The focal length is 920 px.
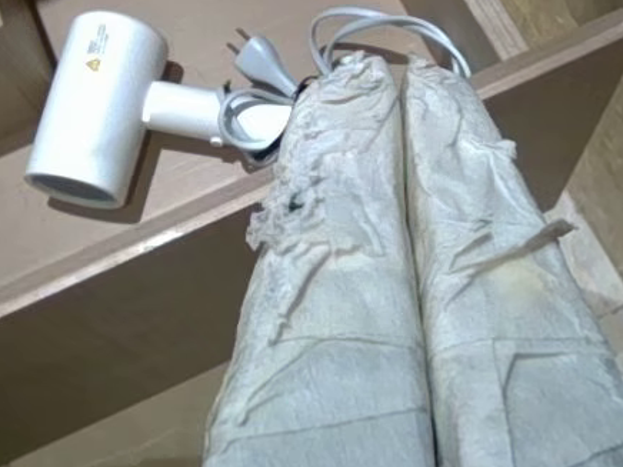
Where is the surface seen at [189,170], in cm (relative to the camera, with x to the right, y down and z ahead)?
(-8.0, -4.2, 60.3)

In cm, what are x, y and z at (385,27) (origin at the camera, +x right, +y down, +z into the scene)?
(4.9, -13.8, 60.9)

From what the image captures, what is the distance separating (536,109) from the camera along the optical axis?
1.399ft

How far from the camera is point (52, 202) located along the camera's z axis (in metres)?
0.605

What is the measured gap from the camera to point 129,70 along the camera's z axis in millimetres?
560

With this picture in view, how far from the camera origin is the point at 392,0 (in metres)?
0.627

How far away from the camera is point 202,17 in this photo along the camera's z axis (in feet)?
2.090

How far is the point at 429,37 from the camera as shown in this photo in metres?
0.588

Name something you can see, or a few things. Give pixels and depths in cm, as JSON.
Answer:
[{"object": "hair dryer", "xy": [96, 106], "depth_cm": 55.2}]

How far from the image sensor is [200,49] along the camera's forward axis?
630mm

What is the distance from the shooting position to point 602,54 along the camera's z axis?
1.327 feet
